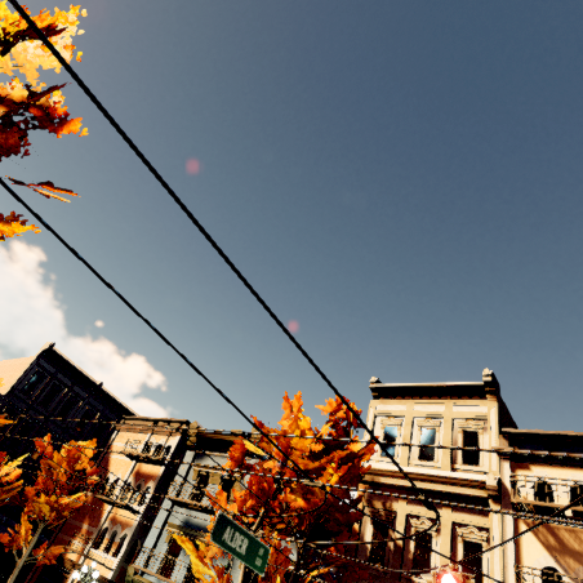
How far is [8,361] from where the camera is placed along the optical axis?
34651 millimetres

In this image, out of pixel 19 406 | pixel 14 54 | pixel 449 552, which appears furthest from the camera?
pixel 19 406

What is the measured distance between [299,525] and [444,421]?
279 inches

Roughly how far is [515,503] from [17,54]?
17.5 m

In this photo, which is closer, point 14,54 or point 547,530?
point 14,54

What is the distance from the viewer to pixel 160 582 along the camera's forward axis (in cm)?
1958

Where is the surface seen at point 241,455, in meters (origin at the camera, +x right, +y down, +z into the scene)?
(-1.78, 5.45, 14.30)

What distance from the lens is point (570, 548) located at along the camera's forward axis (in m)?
13.8

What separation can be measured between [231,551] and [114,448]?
2457 cm

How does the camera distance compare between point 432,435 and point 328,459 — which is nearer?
point 328,459

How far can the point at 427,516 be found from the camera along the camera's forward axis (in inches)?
642

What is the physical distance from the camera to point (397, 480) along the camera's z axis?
17279 mm

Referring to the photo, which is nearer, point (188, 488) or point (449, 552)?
point (449, 552)

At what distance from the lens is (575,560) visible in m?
13.5

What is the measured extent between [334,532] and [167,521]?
421 inches

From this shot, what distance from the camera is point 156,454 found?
2623cm

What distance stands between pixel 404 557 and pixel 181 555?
10428 millimetres

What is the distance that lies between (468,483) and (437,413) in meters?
3.01

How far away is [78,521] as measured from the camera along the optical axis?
1002 inches

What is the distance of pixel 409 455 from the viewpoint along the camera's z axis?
58.7 ft

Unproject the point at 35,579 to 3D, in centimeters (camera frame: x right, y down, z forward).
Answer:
(-1497, 1657, 2394)

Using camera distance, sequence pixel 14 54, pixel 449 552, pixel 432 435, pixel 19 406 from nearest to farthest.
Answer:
pixel 14 54 → pixel 449 552 → pixel 432 435 → pixel 19 406

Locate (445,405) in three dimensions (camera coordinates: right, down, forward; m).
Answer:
(6.25, 4.63, 18.45)
